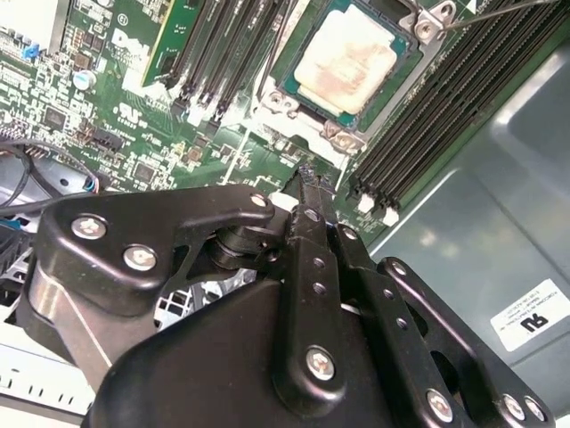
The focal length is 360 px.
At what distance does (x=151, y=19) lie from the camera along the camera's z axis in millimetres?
179

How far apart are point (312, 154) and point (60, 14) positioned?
0.493 feet

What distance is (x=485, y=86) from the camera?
7.68 inches

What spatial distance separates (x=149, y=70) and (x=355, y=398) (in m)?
0.158

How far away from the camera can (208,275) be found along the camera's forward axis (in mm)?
105

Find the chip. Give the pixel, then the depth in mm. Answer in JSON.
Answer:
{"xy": [350, 54], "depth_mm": 180}

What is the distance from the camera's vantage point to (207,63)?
7.41 inches

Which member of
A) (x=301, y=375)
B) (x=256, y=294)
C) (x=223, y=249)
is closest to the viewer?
(x=301, y=375)

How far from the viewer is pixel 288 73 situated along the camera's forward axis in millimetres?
189

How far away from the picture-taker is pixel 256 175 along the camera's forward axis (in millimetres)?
230

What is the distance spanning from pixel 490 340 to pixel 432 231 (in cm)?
7.6

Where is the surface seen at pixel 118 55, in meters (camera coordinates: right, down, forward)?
(-0.089, -0.084, 0.189)

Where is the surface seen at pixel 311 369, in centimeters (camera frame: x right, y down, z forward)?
(0.5, 2.7, 6.0)

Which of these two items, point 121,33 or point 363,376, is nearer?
point 363,376

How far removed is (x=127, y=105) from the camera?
0.670ft

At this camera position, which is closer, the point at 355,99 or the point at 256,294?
the point at 256,294

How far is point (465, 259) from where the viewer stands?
18.1 cm

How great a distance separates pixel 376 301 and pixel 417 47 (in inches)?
5.97
